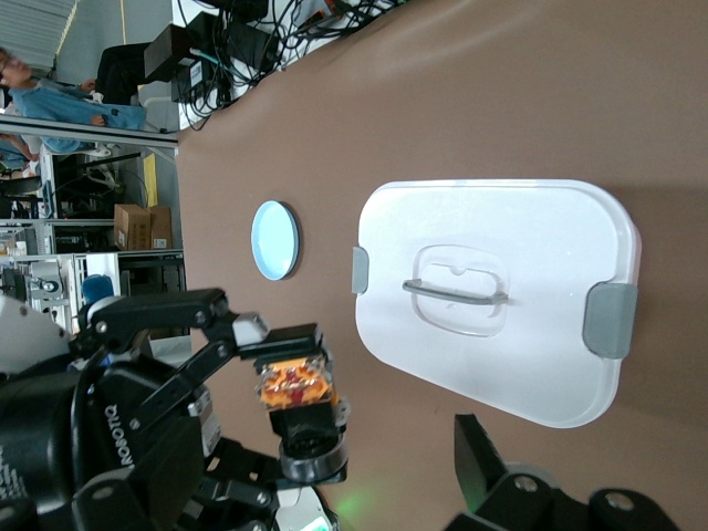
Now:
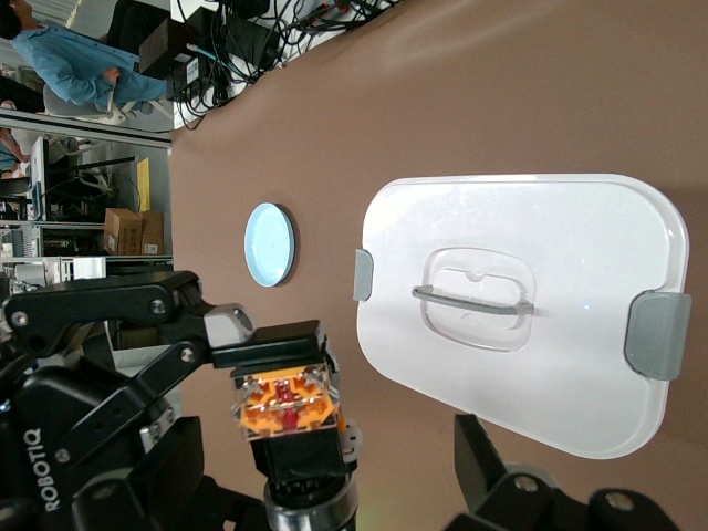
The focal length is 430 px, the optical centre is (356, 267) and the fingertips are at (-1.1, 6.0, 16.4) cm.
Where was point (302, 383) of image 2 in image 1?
[305, 370]
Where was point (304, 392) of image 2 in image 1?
[306, 376]
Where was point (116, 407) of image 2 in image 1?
[172, 389]
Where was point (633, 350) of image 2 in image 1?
[589, 333]
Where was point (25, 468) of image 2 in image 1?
[106, 434]
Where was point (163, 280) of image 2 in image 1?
[202, 297]
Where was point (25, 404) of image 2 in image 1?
[106, 387]
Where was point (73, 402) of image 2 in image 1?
[140, 386]
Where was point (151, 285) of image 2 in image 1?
[194, 302]
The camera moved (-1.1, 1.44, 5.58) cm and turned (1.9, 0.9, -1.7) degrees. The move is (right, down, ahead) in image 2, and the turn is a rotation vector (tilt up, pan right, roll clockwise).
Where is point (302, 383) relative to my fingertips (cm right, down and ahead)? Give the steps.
Same point in image 1: (305, 370)
Lens distortion: small
Corrected for the turn = (305, 370) rotated by (-1.9, -0.9, 1.7) degrees = (294, 384)
Shift in x = 294 - 302 = -8 px, too small to triangulate
Depth ≈ 15.1 cm
Right of the camera = (x - centre x) × depth / focal length = (302 - 356) × 15.1 / 430 = -1.9 cm
Down from the camera = (y - centre y) × depth / focal length = (383 - 267) × 15.1 / 430 = 4.1 cm
Offset = (right, down, depth) - fingertips = (-1.9, 4.1, 15.1) - (-1.1, 6.0, 16.4) = (-0.8, -1.9, -1.3) cm
Between the fingers? no
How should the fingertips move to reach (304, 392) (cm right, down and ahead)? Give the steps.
Same point in image 1: (306, 376)
Lens distortion: small, but the shift is too small to rely on once the turn is undone
Depth ≈ 15.1 cm
Right of the camera = (x - centre x) × depth / focal length = (304 - 356) × 15.1 / 430 = -1.8 cm
Down from the camera = (y - centre y) × depth / focal length = (392 - 267) × 15.1 / 430 = 4.4 cm
Offset = (right, down, depth) - fingertips = (-1.8, 4.4, 15.1) - (-1.1, 6.0, 16.4) = (-0.7, -1.6, -1.3) cm
Between the fingers? maybe
